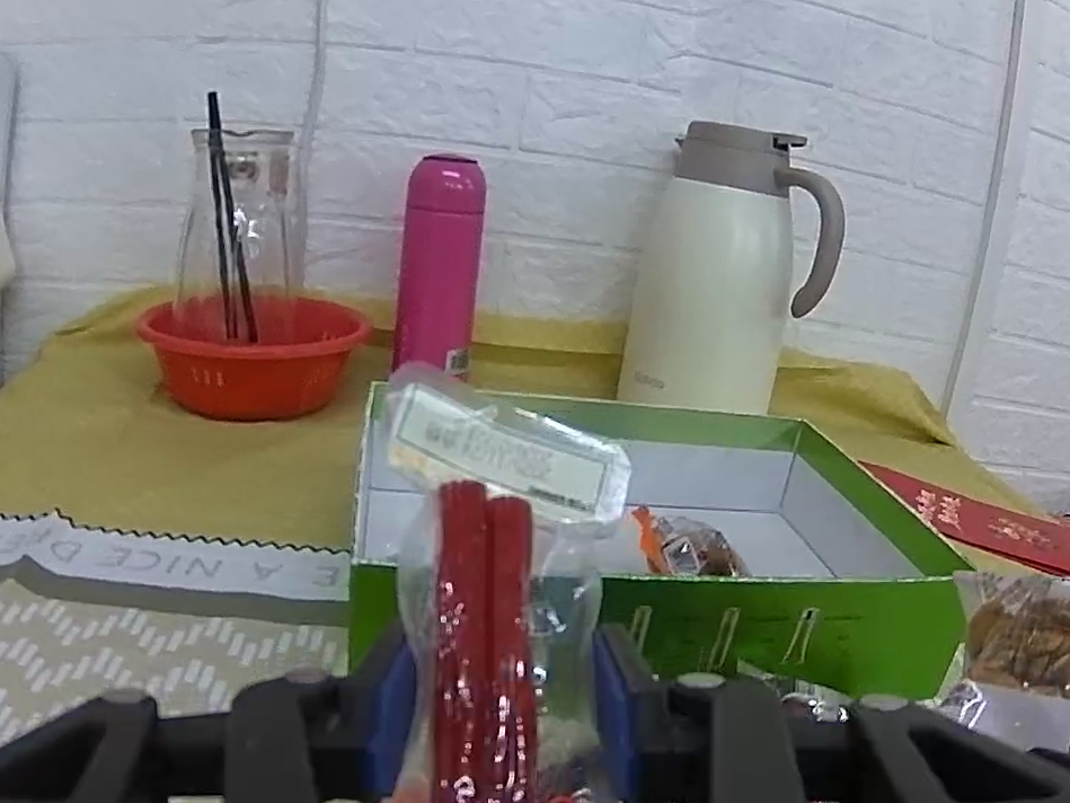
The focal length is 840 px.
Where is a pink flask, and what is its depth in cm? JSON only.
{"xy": [442, 264], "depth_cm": 63.1}
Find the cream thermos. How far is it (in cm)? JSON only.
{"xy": [726, 276], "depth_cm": 62.5}
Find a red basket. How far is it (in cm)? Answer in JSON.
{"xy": [253, 355], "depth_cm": 54.0}
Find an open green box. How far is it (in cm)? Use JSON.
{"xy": [784, 625], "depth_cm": 32.2}
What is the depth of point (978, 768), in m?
0.076
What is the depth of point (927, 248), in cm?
75.4
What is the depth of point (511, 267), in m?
0.724
